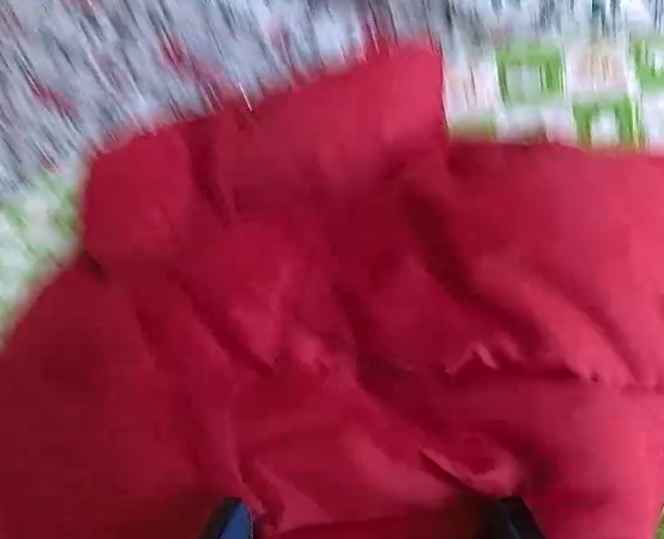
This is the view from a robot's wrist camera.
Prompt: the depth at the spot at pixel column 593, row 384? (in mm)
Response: 112

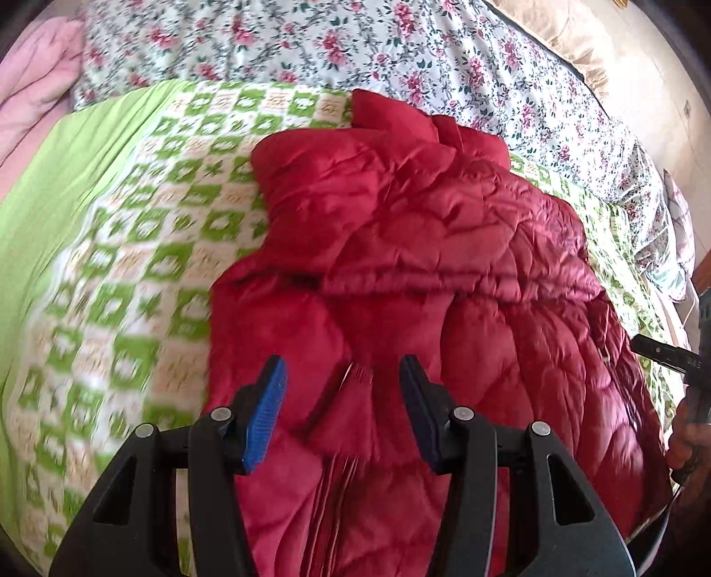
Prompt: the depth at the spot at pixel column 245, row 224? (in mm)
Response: 244

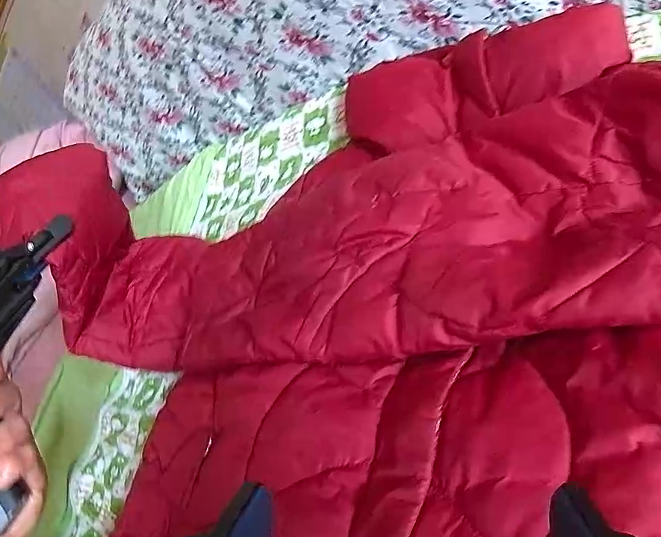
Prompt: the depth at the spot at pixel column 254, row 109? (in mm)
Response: 601

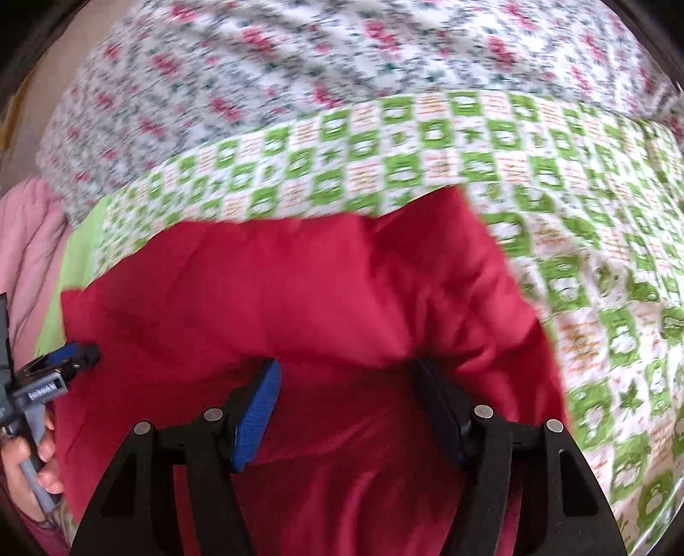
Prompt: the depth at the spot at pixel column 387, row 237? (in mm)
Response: 119

